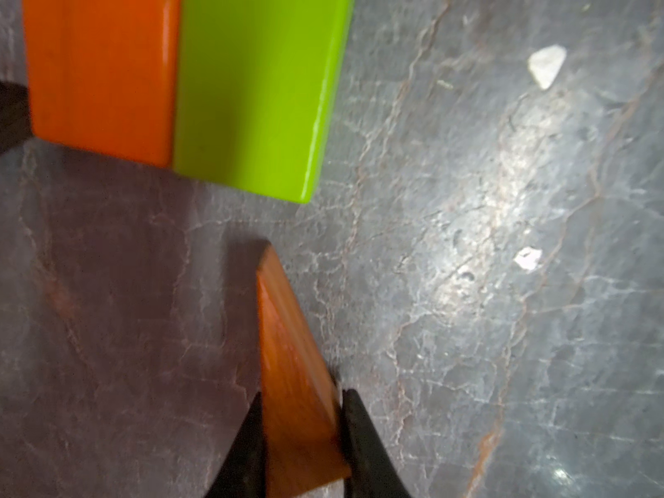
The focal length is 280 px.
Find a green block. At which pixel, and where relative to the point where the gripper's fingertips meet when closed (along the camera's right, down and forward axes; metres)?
(255, 98), offset (-0.005, -0.076, -0.044)

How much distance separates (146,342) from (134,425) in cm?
4.1

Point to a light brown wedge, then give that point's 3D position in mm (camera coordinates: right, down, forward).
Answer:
[289,366], at (-11, 27, 68)

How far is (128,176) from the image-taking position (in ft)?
0.27

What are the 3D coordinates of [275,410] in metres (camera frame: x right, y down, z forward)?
(-0.014, 0.038, 0.069)

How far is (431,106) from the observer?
0.258ft

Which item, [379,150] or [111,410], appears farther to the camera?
[111,410]

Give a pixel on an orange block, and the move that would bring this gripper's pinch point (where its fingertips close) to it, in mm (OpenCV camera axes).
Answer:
(100, 82), offset (-36, -80, -45)

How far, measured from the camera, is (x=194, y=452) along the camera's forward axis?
4.55 inches

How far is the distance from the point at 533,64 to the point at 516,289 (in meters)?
0.06

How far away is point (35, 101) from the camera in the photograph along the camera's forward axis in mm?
50

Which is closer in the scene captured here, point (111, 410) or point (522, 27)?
point (522, 27)

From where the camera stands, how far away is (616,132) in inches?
3.18

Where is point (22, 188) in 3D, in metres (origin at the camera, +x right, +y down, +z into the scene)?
(-0.105, -0.019, 0.084)

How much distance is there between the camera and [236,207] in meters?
0.09

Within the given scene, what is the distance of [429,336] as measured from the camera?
98 mm

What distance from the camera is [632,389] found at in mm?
103

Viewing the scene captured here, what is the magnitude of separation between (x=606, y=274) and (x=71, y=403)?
0.20 m

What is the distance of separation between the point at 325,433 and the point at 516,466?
8.9 centimetres
